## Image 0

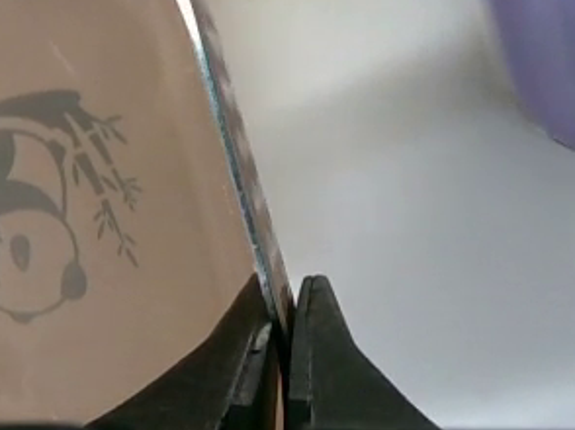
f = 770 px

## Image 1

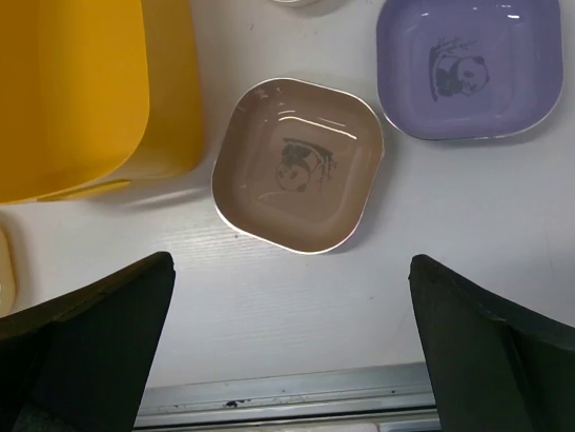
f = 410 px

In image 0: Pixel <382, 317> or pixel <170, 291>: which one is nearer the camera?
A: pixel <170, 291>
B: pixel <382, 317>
A

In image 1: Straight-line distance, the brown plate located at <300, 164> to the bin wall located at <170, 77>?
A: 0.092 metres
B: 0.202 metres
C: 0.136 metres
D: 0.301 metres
C

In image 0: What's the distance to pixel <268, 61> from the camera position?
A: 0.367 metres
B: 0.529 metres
A

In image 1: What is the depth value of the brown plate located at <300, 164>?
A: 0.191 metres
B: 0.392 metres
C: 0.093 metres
B

